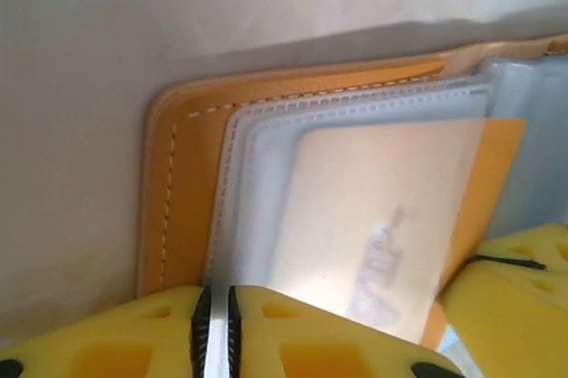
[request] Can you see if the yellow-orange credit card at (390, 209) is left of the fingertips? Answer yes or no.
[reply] no
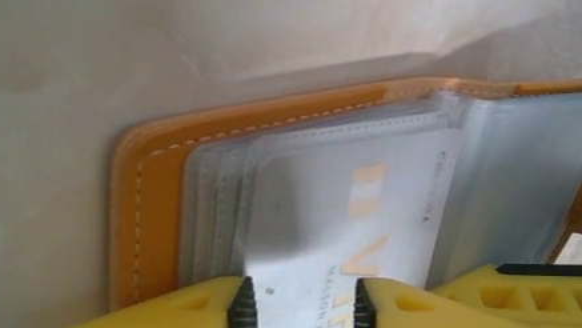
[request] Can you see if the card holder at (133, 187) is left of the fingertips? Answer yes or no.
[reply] yes
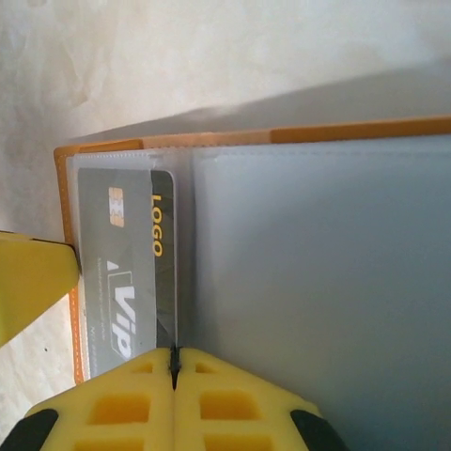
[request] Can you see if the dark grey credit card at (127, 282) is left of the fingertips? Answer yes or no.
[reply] yes
